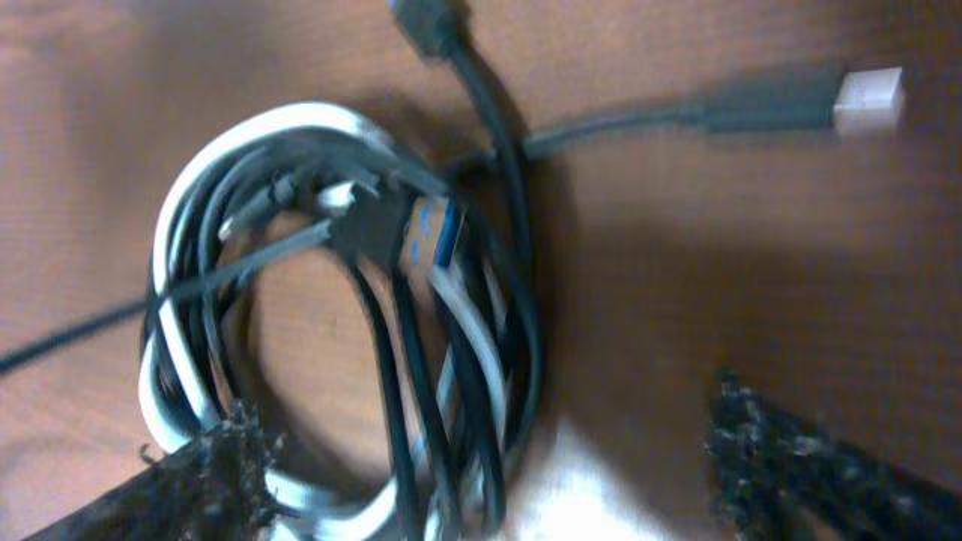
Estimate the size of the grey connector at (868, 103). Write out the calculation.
Actual size ≈ 1.2 cm
Edges: (866, 71), (870, 132)
Size in the image = √((870 − 866)² + (132 − 71)²) = 61 px
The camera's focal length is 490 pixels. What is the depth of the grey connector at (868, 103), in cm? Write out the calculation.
Distance from the camera = focal length × actual size / size in the image = 490 × 1.2 / 61 = 9.6 cm
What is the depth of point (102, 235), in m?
0.207
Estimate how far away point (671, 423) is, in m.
0.101
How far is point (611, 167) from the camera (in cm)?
11.1
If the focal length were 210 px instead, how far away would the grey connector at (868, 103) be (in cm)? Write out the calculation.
Distance from the camera = focal length × actual size / size in the image = 210 × 1.2 / 61 = 4.1 cm
